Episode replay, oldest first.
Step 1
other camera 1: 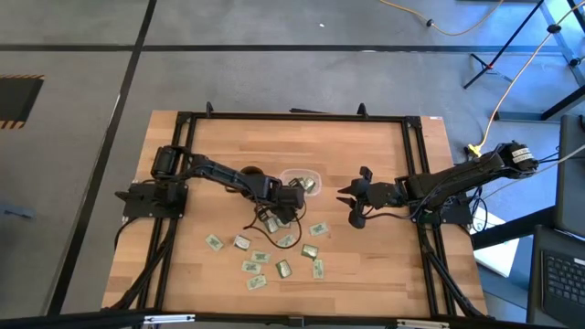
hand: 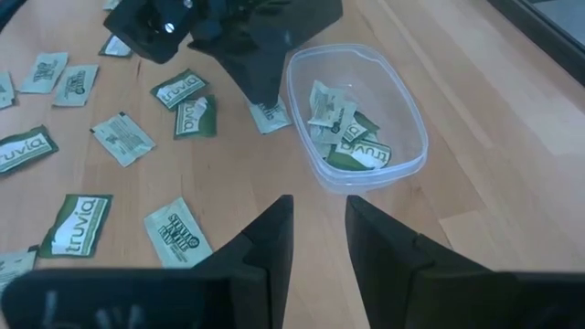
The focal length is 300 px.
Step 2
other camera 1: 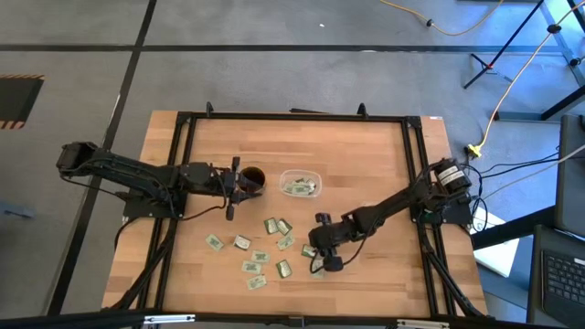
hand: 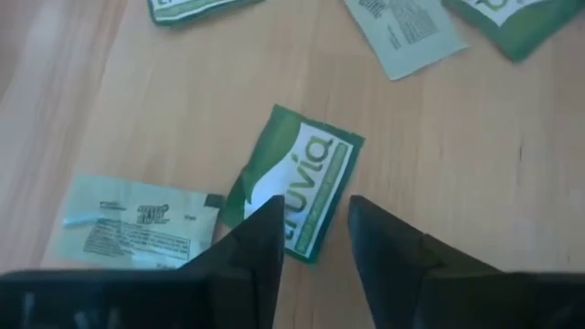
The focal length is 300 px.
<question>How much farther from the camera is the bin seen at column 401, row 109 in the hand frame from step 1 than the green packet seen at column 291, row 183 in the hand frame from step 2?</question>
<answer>15cm</answer>
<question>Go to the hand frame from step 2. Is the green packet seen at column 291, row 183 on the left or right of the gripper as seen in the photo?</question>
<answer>left</answer>
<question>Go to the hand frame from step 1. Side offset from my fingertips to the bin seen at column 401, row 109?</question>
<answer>9cm right</answer>
